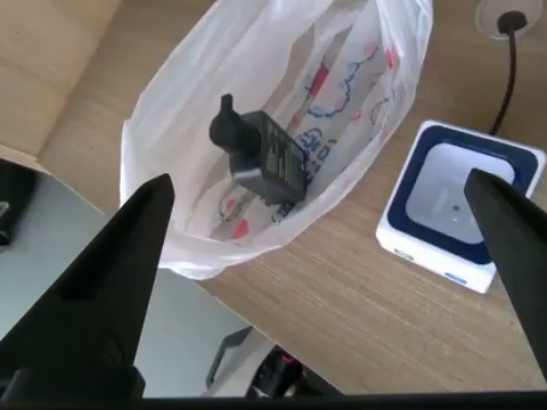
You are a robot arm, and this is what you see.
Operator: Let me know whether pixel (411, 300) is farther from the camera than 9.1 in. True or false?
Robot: true
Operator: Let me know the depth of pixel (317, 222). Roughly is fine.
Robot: The range from the camera to pixel (317, 222) is 15 in.
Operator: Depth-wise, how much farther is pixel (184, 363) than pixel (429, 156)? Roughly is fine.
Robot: Along the depth axis, pixel (184, 363) lies beyond pixel (429, 156) by 38 in.
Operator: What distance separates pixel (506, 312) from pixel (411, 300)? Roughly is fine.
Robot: The distance separating pixel (506, 312) and pixel (411, 300) is roughly 3 in.
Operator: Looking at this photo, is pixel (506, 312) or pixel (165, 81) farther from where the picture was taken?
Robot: Out of pixel (506, 312) and pixel (165, 81), the one further from the camera is pixel (165, 81).
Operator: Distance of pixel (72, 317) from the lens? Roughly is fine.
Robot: The camera is separated from pixel (72, 317) by 3 in.
